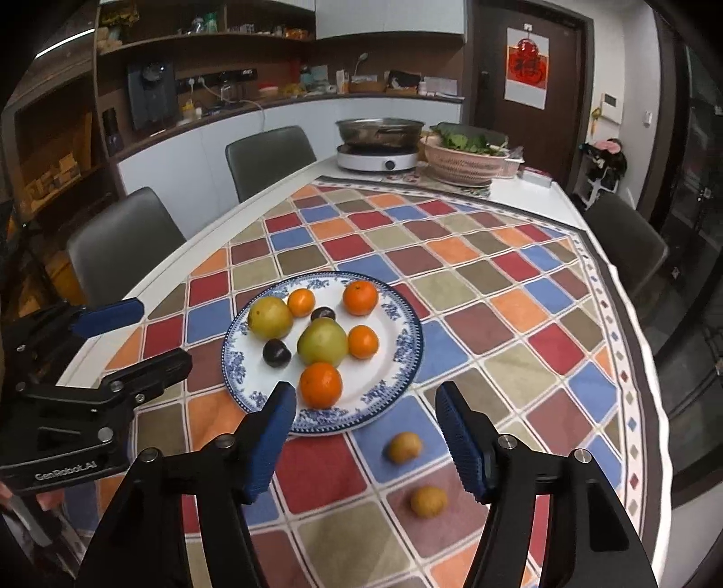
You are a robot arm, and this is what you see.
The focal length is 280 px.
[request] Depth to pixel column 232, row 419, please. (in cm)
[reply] ~23.4 cm
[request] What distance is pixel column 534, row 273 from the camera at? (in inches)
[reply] ~15.4 in
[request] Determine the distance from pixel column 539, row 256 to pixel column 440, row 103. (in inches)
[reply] ~62.2 in
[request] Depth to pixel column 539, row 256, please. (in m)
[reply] ~0.425 m
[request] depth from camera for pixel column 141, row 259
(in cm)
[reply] ~63.9 cm
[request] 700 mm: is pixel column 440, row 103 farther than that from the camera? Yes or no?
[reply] yes
